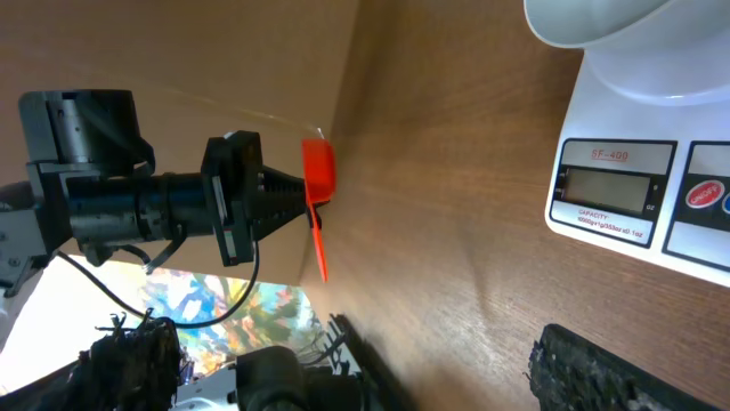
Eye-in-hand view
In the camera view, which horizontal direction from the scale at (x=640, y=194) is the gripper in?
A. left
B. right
A.
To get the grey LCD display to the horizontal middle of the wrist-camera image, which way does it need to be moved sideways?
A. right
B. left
B.
